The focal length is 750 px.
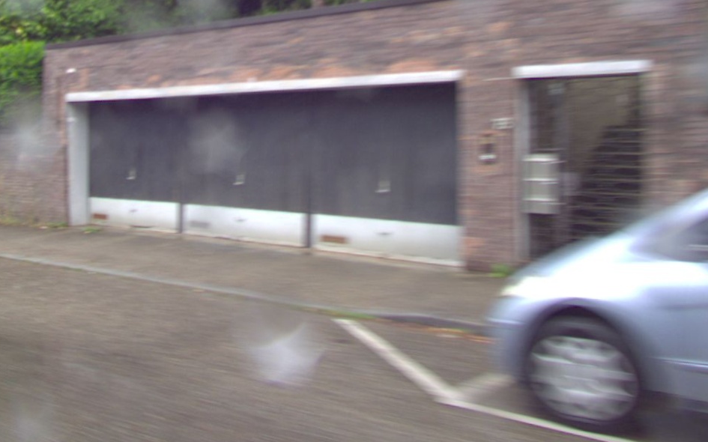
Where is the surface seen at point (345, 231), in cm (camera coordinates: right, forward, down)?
(-13, 1071, 15)

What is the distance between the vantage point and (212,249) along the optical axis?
464 inches

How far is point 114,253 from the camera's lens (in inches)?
434

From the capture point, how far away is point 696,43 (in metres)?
7.93

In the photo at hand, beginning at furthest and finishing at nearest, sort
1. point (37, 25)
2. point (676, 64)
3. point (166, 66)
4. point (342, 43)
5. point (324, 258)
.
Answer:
point (37, 25)
point (166, 66)
point (324, 258)
point (342, 43)
point (676, 64)

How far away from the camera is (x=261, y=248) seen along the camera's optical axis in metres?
11.5

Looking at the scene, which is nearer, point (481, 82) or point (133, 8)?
point (481, 82)

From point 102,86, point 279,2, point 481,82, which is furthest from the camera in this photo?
point 279,2

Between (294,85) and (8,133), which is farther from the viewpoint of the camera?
(8,133)

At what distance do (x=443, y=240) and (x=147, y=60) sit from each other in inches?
221

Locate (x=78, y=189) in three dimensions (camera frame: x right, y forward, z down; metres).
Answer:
(-5.14, 13.44, -0.53)

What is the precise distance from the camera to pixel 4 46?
1597 centimetres

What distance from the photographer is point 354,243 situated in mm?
10677

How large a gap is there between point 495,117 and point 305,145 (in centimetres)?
304

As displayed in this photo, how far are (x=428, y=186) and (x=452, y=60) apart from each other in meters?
1.66

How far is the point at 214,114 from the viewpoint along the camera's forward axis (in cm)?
1179

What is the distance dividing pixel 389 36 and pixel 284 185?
2832 mm

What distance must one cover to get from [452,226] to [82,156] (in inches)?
287

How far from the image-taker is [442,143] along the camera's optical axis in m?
9.90

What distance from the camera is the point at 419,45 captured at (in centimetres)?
940

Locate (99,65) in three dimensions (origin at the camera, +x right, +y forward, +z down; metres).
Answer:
(-4.44, 12.47, -2.63)

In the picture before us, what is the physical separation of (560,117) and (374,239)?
2.79 metres

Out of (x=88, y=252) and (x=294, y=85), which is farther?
(x=88, y=252)
